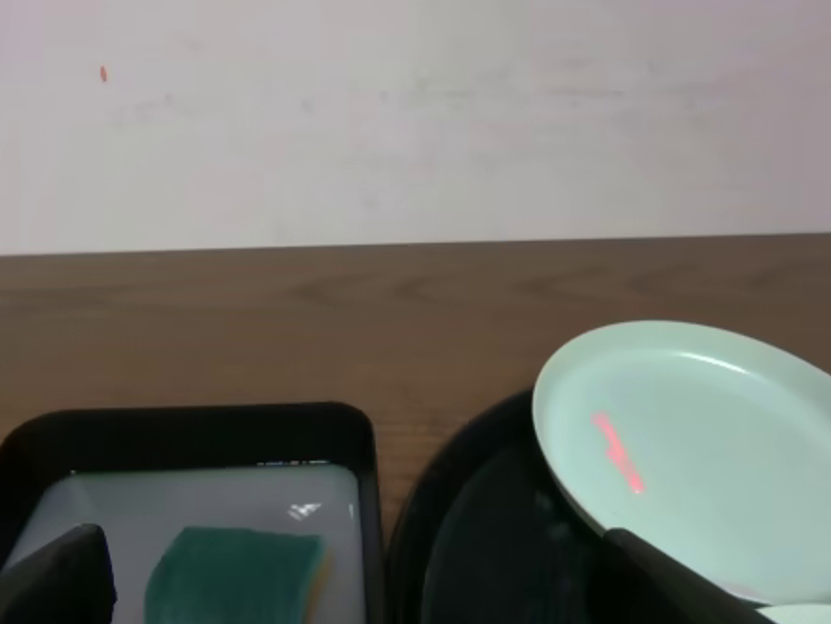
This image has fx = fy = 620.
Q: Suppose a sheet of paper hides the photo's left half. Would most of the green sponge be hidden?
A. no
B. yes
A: B
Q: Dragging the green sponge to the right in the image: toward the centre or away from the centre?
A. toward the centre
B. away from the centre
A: A
